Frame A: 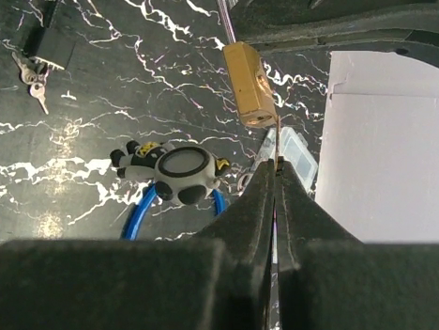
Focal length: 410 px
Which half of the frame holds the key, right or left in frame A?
Left
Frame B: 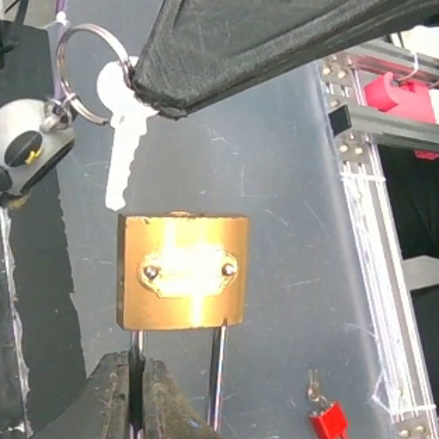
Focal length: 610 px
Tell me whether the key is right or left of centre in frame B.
Left
